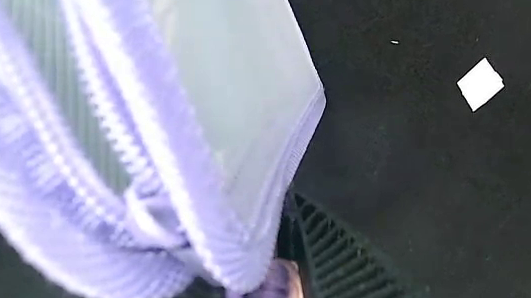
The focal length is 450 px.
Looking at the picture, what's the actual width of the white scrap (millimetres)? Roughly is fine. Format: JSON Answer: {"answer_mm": 25}
